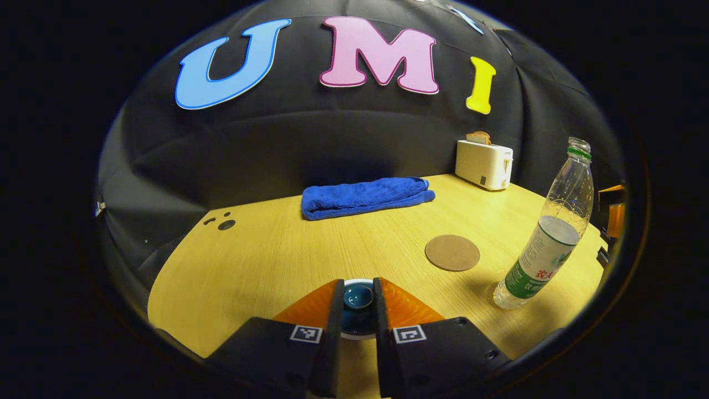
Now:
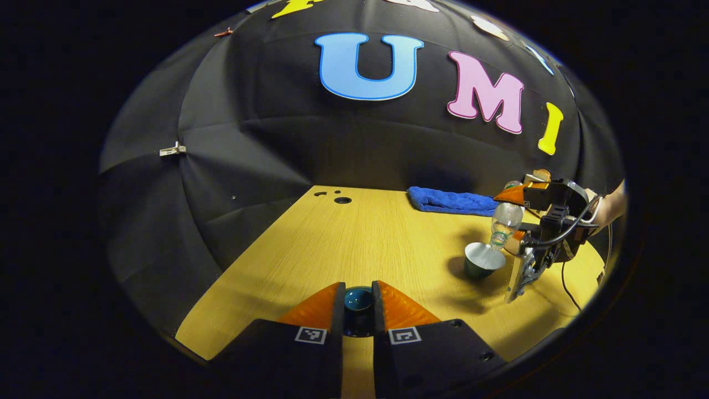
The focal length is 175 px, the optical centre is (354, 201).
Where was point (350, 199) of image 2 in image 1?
[234, 222]
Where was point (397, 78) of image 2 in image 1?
[251, 66]
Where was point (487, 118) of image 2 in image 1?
[383, 81]
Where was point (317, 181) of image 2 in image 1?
[211, 206]
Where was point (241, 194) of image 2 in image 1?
[150, 237]
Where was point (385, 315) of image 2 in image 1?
on the gripper
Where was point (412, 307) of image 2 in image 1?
on the gripper
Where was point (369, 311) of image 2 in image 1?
on the gripper
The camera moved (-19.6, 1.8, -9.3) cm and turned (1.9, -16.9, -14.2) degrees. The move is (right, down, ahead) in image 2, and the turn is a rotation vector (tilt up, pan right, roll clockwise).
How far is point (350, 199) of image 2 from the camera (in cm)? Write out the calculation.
Match in image 1: (234, 222)
Lens distortion: too large to triangulate
Estimated depth ≈ 56.0 cm
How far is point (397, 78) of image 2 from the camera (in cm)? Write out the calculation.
Match in image 1: (251, 66)
Lens distortion: too large to triangulate
Estimated depth ≈ 38.6 cm
